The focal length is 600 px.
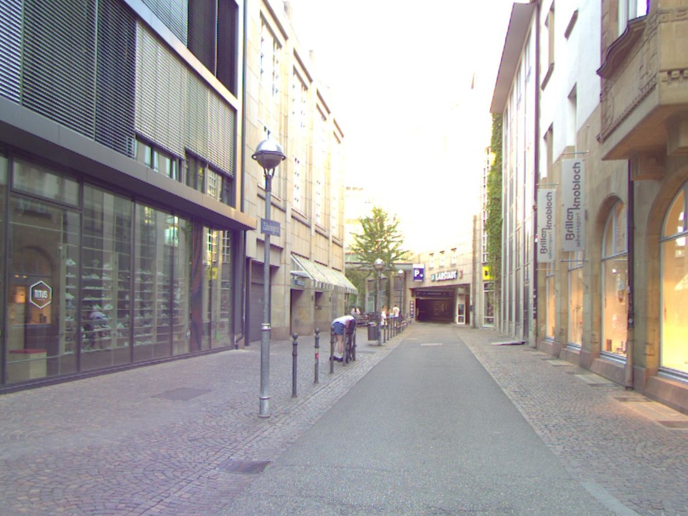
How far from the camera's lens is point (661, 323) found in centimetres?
1092

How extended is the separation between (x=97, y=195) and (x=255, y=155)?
558 cm

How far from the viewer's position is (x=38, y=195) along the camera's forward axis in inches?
390

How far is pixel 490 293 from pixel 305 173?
56.6ft

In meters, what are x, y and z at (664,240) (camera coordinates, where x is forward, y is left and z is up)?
(11.03, -5.35, 0.26)

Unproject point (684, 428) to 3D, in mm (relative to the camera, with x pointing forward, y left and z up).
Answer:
(7630, -3984, -1958)

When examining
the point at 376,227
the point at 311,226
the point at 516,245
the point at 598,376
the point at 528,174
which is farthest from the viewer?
the point at 376,227

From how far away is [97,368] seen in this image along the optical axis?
37.8ft

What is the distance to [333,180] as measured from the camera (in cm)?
4128

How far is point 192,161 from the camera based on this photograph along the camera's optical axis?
650 inches

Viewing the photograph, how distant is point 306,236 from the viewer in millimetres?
31744

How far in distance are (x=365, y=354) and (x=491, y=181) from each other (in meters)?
21.5

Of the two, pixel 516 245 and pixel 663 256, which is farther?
pixel 516 245

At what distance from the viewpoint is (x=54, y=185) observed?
10869 mm

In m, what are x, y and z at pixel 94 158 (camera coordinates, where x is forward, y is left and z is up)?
(10.51, 4.48, 1.73)

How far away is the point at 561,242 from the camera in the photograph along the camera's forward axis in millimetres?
15490

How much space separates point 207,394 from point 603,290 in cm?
985

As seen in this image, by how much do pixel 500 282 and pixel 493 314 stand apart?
504 centimetres

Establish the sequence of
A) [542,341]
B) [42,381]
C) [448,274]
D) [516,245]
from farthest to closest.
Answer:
[448,274]
[516,245]
[542,341]
[42,381]

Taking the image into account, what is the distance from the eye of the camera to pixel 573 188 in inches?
610

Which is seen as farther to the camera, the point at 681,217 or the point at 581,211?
the point at 581,211

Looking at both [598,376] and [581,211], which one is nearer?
[598,376]

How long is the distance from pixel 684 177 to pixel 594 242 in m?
5.09
